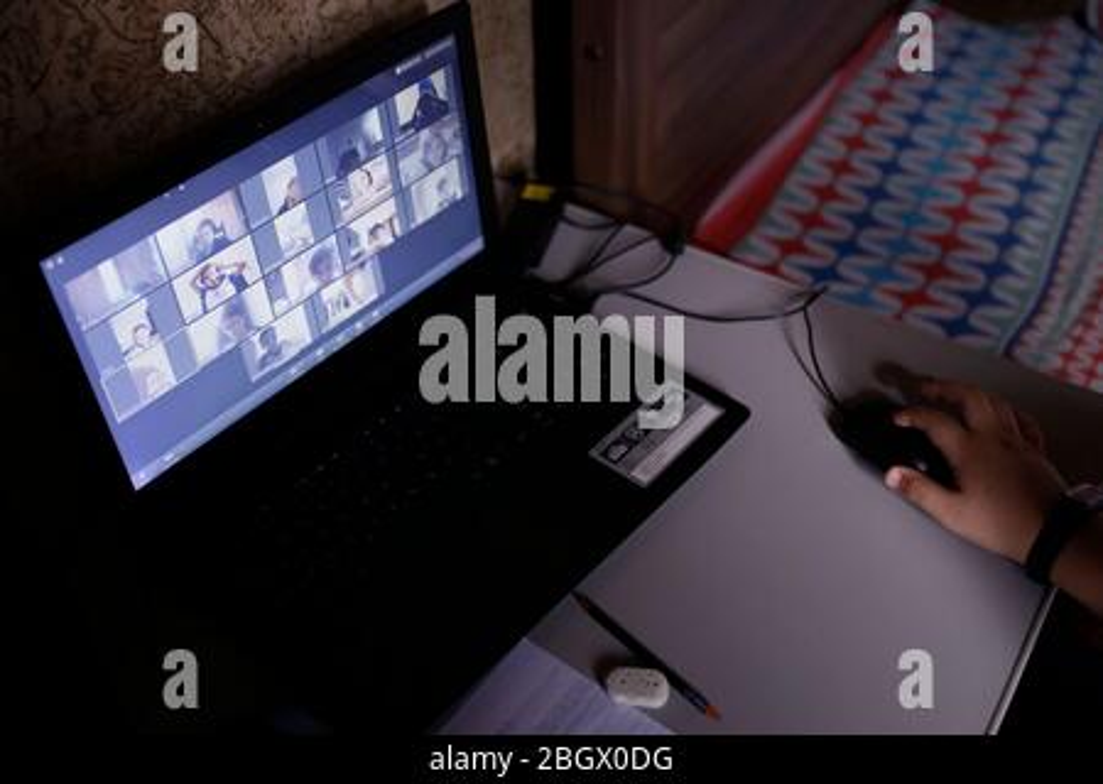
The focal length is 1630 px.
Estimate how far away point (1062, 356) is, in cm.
156.3
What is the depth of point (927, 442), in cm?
114.5
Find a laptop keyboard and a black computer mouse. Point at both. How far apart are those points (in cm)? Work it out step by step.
Laptop keyboard: at (390, 486), depth ≈ 112.4 cm
Black computer mouse: at (888, 439), depth ≈ 115.0 cm
Offset in the image plane ≈ 35.0 cm
Depth offset = 115.0 − 112.4 = 2.6 cm
Total distance = √(offset in the image plane² + depth offset²) = √(35.0² + 2.6²) = 35.1 cm
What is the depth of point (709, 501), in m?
1.15
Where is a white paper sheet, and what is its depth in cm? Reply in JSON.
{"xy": [545, 701], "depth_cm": 104.9}
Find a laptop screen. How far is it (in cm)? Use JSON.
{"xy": [273, 258], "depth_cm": 109.1}
